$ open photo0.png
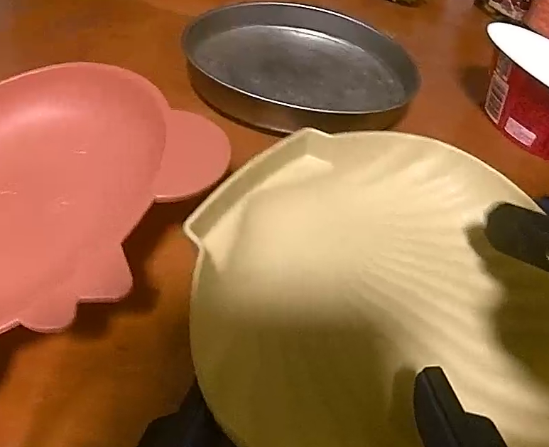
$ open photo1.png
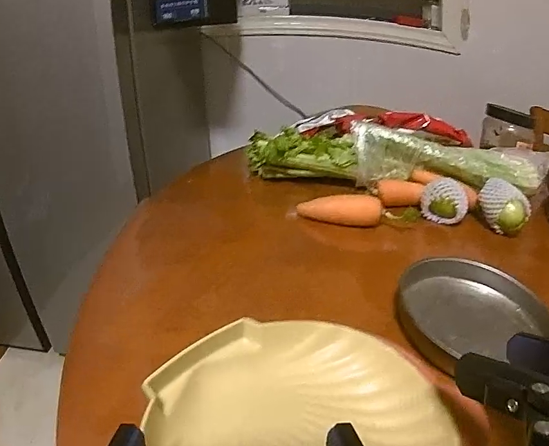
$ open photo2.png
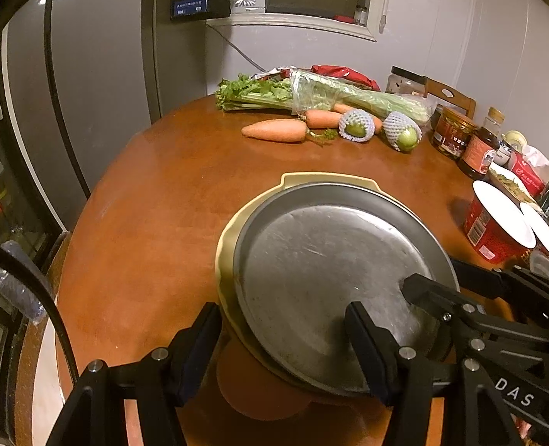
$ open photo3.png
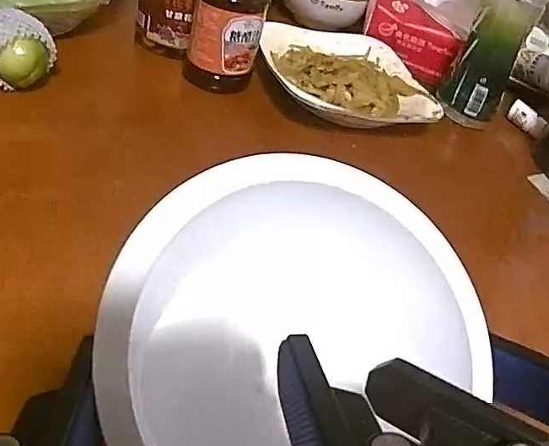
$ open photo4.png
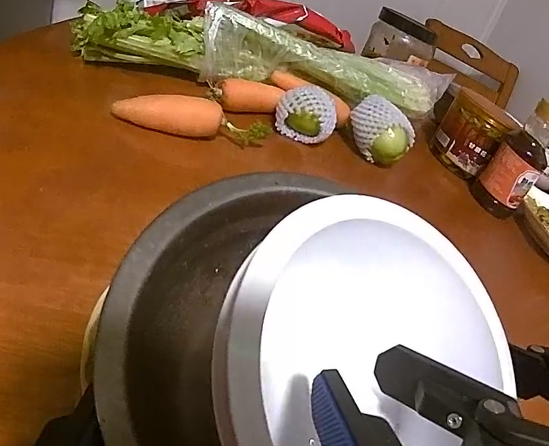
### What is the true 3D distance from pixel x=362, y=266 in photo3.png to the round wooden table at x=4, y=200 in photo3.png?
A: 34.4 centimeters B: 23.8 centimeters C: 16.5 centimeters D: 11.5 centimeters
B: 23.8 centimeters

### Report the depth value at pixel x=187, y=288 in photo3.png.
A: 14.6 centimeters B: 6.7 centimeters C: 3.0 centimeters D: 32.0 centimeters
A: 14.6 centimeters

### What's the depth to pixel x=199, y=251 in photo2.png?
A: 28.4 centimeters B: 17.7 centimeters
B: 17.7 centimeters

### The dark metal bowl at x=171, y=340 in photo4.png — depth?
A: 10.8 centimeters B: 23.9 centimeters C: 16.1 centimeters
A: 10.8 centimeters

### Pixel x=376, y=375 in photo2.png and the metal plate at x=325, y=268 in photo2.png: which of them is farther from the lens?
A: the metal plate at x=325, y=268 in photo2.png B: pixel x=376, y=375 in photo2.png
A: the metal plate at x=325, y=268 in photo2.png

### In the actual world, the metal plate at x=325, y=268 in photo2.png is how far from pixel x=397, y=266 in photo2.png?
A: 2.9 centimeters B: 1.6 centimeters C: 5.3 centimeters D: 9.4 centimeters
C: 5.3 centimeters

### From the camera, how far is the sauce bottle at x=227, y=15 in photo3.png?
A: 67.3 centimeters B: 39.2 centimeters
B: 39.2 centimeters

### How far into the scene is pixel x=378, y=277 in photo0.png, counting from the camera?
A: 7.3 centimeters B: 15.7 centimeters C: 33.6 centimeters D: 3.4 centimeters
B: 15.7 centimeters

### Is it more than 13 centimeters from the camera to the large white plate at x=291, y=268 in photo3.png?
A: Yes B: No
A: Yes

